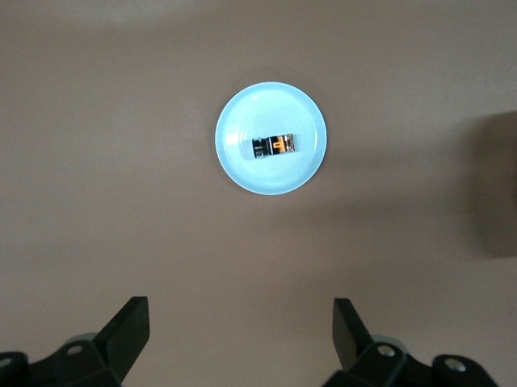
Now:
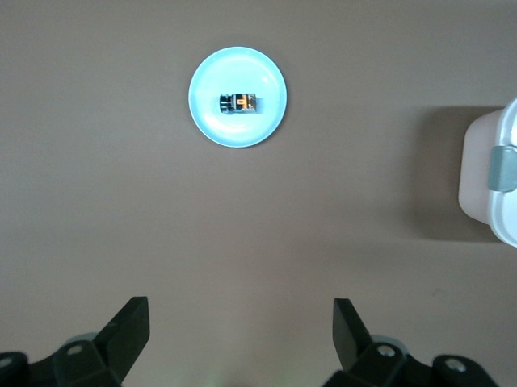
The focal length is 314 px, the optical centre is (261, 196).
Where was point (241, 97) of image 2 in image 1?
[277, 139]
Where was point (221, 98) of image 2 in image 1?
[254, 143]
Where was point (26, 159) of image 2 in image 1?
[41, 240]
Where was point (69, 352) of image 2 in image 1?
on the gripper
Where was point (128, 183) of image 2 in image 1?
[160, 249]
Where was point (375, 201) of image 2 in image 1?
[435, 227]
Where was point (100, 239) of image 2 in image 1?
hidden
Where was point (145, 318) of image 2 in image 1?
on the gripper
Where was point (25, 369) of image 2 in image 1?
on the gripper
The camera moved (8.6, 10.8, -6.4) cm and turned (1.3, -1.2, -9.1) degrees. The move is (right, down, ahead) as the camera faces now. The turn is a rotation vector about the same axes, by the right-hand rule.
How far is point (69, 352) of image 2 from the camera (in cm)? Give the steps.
Match in image 1: it moves with the camera, so can't triangulate
Estimated depth ~ 10.3 cm
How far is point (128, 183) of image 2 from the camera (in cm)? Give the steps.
Match in image 1: (160, 249)
Lens distortion: small
Without the rotation = (160, 249) rotated by (-1.3, 1.2, 9.1) degrees = (159, 240)
Disparity in y = 240 - 183 = 57 px
Pixels from centre = 240 - 196 = 44 px
Depth = (focal length * move down - pixels from centre * move ahead) / disparity = (314 * 10.8 - 44 * (-6.4)) / 57 = (3391.2 - (-281.6)) / 57 = 3672.8 / 57 = 64.4 cm
